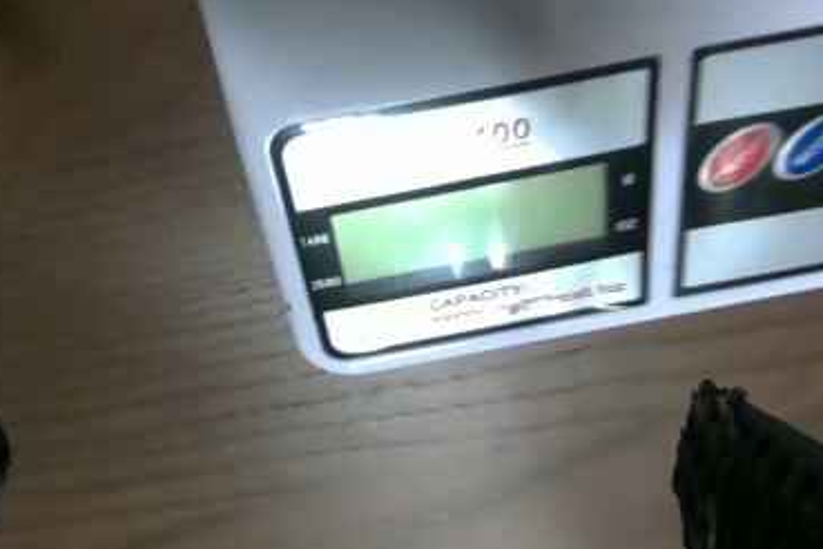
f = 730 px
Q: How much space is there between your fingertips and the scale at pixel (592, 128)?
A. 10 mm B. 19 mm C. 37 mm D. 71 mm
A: D
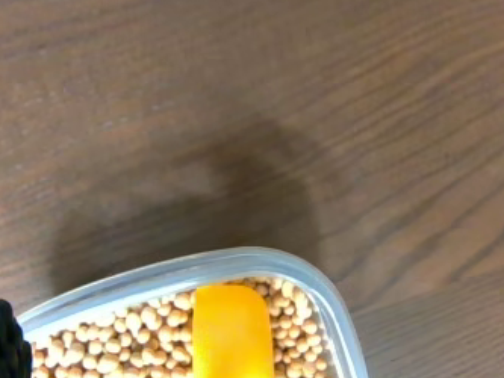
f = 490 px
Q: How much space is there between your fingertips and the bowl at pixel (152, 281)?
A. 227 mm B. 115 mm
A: B
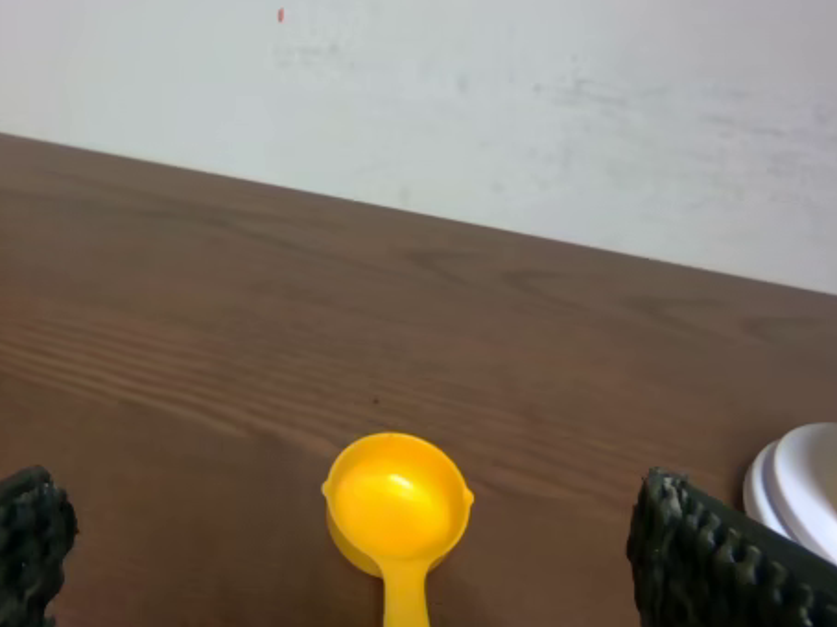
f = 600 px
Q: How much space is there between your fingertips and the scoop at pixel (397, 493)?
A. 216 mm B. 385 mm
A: A
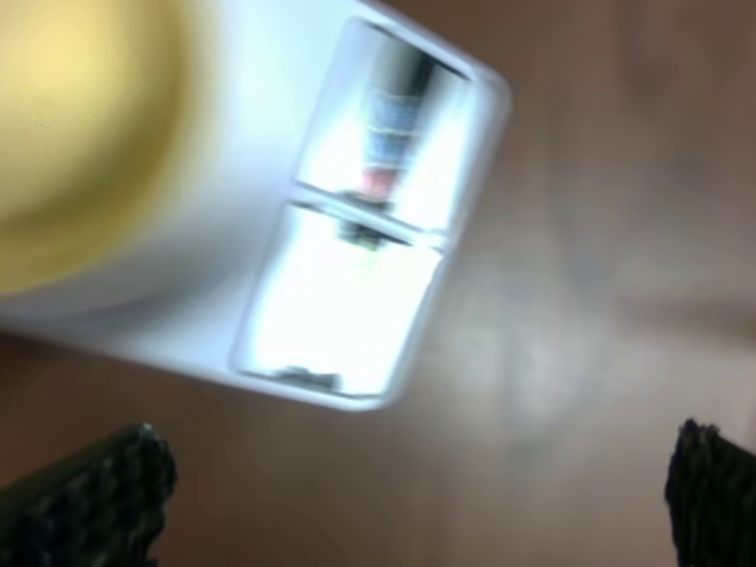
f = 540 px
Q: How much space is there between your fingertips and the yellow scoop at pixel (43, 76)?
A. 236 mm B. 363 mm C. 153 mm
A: C
